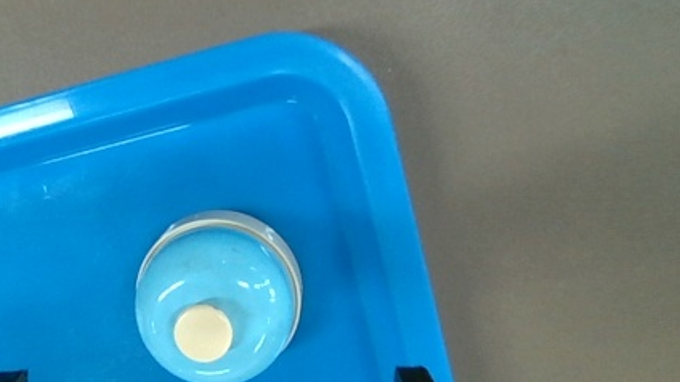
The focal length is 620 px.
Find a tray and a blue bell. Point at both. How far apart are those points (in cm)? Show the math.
Tray: pixel (409, 247), depth: about 21.2 cm
Blue bell: pixel (217, 296), depth: about 21.2 cm
Gap in the image plane: about 6.8 cm
Depth gap = 21.2 - 21.2 = 0.0 cm
Straight-line distance = sqrt(gap in the image plane^2 + depth gap^2) = sqrt(6.8^2 + 0.0^2) = 6.8 cm
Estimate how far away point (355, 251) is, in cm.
23.8
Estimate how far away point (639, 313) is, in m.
0.237
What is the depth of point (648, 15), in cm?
22.1
